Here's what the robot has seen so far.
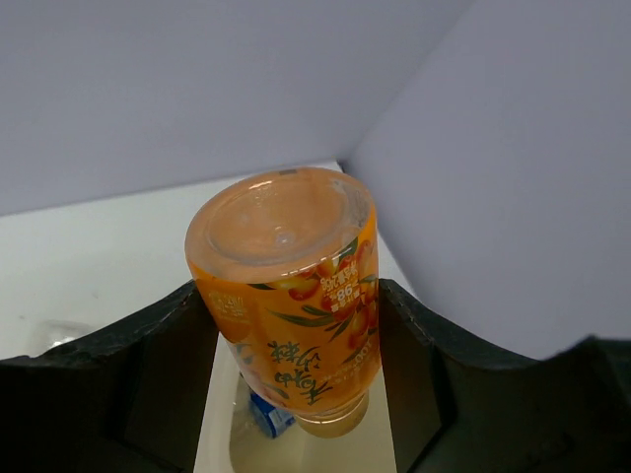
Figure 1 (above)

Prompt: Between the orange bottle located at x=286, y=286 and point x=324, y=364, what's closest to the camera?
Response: The orange bottle located at x=286, y=286

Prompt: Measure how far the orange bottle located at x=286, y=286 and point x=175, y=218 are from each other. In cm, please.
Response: About 56.8 cm

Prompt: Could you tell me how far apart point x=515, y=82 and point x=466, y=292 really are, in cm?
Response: About 36.9 cm

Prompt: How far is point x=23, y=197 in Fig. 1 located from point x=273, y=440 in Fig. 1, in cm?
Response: About 44.9 cm

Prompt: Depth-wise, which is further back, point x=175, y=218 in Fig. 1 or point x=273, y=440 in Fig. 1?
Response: Point x=175, y=218 in Fig. 1

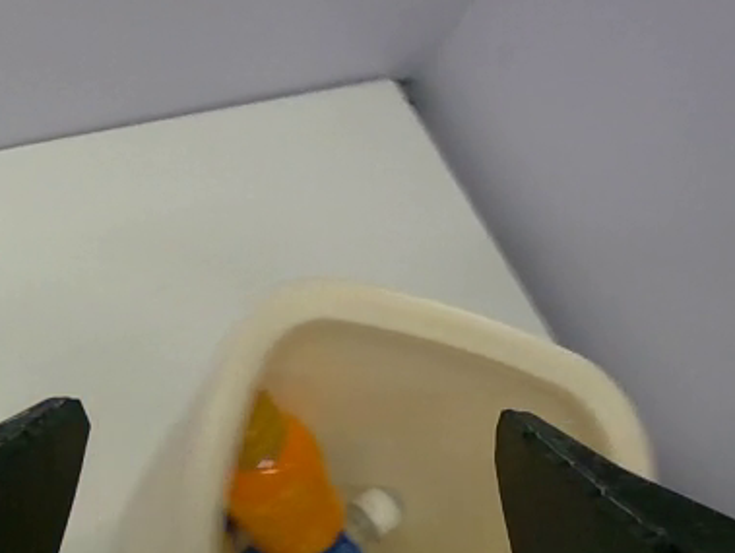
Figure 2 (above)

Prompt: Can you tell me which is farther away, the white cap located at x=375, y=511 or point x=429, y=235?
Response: Point x=429, y=235

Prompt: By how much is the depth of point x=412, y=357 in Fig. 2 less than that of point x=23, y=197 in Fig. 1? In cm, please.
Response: 13.9 cm

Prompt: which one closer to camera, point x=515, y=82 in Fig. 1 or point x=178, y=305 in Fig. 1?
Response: Point x=178, y=305 in Fig. 1

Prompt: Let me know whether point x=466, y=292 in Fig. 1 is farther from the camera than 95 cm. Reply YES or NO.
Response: NO

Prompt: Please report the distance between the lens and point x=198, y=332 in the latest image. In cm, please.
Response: About 57.8 cm

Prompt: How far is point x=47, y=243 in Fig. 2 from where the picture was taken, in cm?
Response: About 55.4 cm

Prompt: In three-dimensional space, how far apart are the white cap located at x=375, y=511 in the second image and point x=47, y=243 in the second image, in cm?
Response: About 30.9 cm

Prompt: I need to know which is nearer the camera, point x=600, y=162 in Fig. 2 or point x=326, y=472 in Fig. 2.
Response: Point x=326, y=472 in Fig. 2

